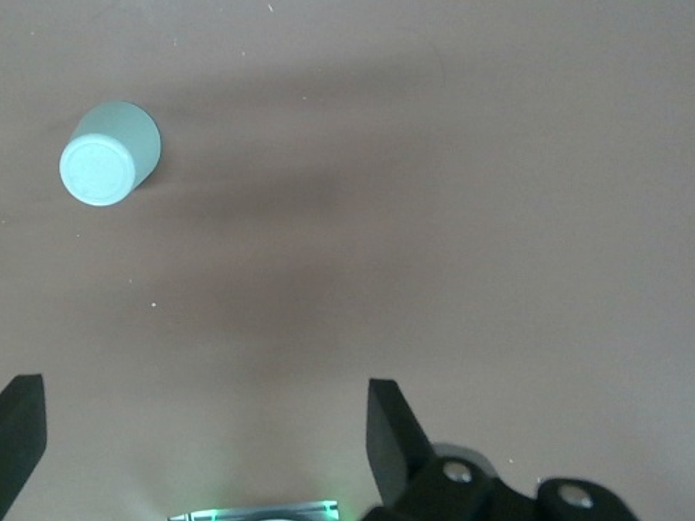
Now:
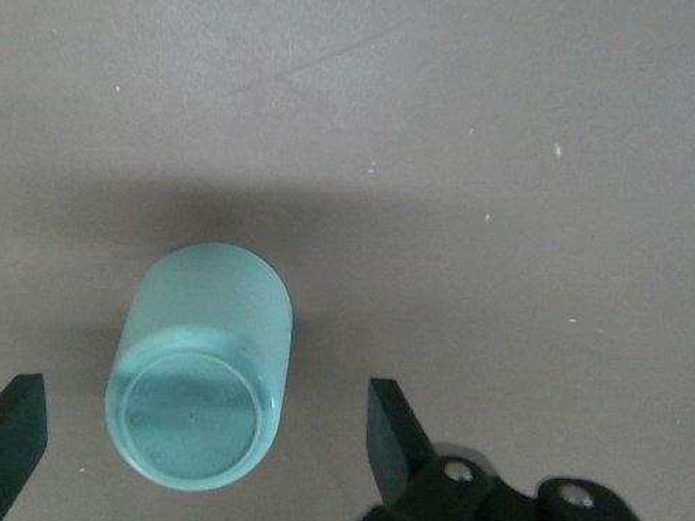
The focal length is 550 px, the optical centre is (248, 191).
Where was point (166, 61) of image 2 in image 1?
[52, 12]
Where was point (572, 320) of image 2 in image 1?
[305, 97]
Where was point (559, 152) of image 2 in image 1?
[272, 8]
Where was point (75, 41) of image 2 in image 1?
[2, 13]
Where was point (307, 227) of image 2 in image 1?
[152, 81]
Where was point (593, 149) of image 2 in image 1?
[290, 2]
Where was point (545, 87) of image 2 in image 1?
out of view
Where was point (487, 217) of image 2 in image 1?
[244, 53]
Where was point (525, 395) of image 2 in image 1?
[292, 142]
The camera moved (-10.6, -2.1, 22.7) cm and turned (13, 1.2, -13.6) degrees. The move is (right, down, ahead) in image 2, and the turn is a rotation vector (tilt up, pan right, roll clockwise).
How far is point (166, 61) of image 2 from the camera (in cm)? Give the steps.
Match in image 1: (52, 12)
Lens distortion: small
With the camera's turn undone = (52, 12) rotated by (-13, -1.2, 13.6) degrees = (81, 101)
Shift in x = 81 - 166 = -85 px
Pixels from centre = 81 - 248 = -167 px
Depth = (focal length * move right - pixels from centre * move ahead) / shift = (550 * (-10.6) - (-167) * 22.7) / (-85) = (-5830 - (-3790.9)) / (-85) = -2039.1 / (-85) = 24.0 cm
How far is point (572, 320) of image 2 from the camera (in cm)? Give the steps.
Match in image 1: (305, 97)
Lens distortion: small
With the camera's turn undone = (305, 97) rotated by (-13, -1.2, 13.6) degrees = (298, 236)
Shift in x = 298 - 572 = -274 px
Pixels from centre = 298 - 248 = 50 px
Depth = (focal length * move right - pixels from centre * move ahead) / shift = (550 * (-10.6) - 50 * 22.7) / (-274) = (-5830 - 1135) / (-274) = -6965 / (-274) = 25.4 cm
